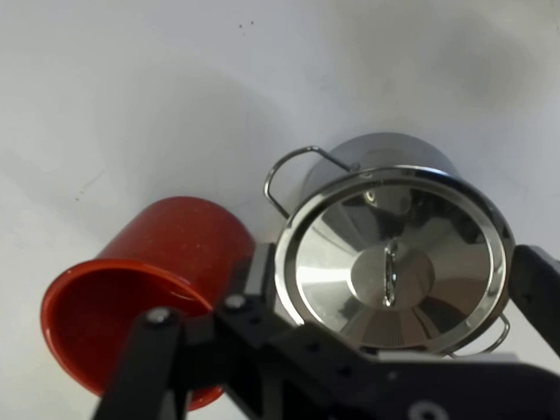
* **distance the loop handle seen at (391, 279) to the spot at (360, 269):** 1.4 centimeters.
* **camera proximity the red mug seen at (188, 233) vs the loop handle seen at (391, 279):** The loop handle.
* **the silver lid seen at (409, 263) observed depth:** 17.6 centimeters.
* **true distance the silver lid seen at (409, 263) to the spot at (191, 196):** 13.7 centimeters.
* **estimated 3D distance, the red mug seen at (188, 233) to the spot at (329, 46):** 11.5 centimeters.
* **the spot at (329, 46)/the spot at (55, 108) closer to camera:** The spot at (329, 46).
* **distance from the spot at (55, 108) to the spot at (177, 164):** 7.2 centimeters.
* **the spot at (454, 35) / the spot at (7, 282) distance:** 32.2 centimeters.
